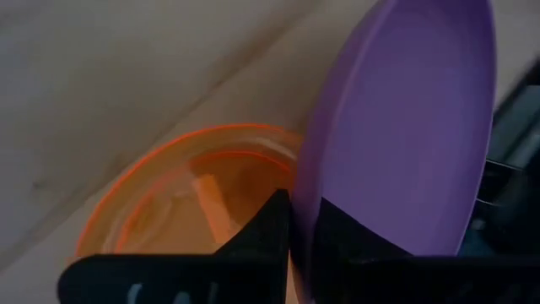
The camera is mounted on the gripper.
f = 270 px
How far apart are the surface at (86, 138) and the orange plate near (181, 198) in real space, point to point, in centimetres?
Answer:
5.5 centimetres.
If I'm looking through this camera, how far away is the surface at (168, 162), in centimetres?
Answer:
14.2 centimetres.
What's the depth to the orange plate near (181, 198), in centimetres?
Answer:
15.3 centimetres.
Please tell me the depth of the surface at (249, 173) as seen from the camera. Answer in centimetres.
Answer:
16.5 centimetres.
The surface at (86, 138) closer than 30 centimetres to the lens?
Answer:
Yep.
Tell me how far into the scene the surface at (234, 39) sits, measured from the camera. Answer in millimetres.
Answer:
149 millimetres.
